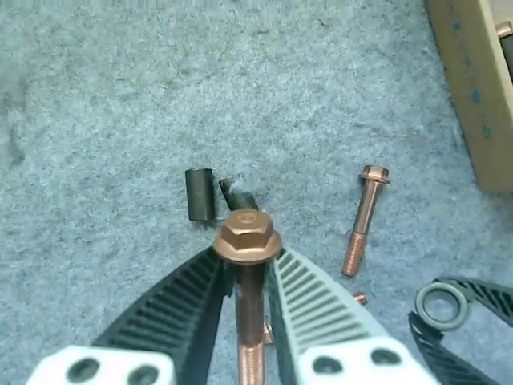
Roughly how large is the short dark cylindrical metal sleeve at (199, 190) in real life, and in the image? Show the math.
True size ≈ 3.4 cm
Endpoints: (198, 169), (202, 221)
Apparent size = √((202 - 198)² + (221 - 169)²) = 52 px
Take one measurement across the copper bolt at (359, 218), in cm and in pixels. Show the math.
True size ≈ 6.6 cm
Endpoints: (344, 260), (378, 167)
Apparent size = √((378 - 344)² + (260 - 167)²) = 99 px
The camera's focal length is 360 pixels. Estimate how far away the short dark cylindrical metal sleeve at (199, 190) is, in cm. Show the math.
Depth = focal length × true size / apparent size = 360 × 3.4 / 52 = 23.5 cm
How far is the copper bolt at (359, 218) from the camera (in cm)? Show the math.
Depth = focal length × true size / apparent size = 360 × 6.6 / 99 = 24.0 cm
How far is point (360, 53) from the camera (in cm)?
24.8
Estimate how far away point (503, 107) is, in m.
0.197
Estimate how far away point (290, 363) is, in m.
0.080
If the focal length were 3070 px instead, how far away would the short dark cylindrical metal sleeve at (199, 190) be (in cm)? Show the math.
Depth = focal length × true size / apparent size = 3070 × 3.4 / 52 = 200.7 cm
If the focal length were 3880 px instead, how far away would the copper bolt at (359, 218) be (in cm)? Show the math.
Depth = focal length × true size / apparent size = 3880 × 6.6 / 99 = 258.7 cm
